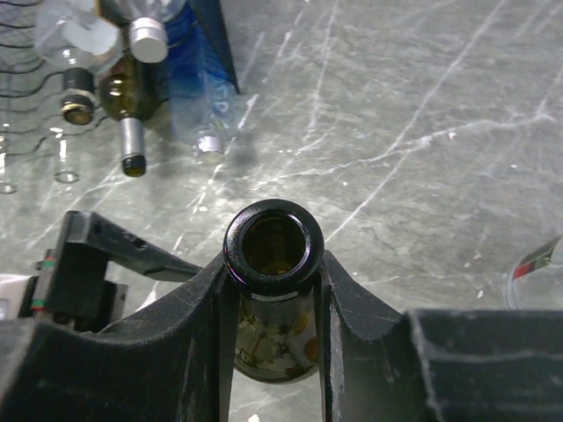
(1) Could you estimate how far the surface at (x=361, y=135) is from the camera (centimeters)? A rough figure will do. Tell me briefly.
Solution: The camera sees the surface at (x=361, y=135) at a depth of 47 cm.
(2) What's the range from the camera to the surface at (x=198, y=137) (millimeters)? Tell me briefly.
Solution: Measured from the camera, the surface at (x=198, y=137) is 444 mm away.
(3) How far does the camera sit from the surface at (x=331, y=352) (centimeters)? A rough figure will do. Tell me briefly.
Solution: The surface at (x=331, y=352) sits 10 cm from the camera.
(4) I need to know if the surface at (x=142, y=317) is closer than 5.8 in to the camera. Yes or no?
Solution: Yes.
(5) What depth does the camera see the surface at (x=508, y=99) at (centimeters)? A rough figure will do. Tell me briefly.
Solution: The surface at (x=508, y=99) appears at a camera distance of 45 cm.
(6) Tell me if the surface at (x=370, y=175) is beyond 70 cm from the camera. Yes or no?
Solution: No.
